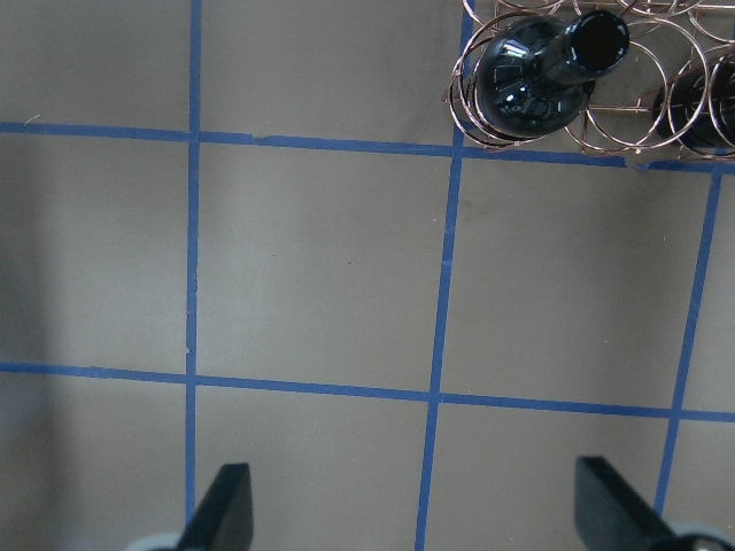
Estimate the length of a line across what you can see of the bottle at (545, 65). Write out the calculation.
Actual size ≈ 6.5 cm
Opposite edges: (502, 32), (589, 98)
Apparent size = √((589 − 502)² + (98 − 32)²) = 109 px
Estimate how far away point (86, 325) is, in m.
0.53
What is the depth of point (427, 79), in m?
0.48
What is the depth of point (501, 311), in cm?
51.3
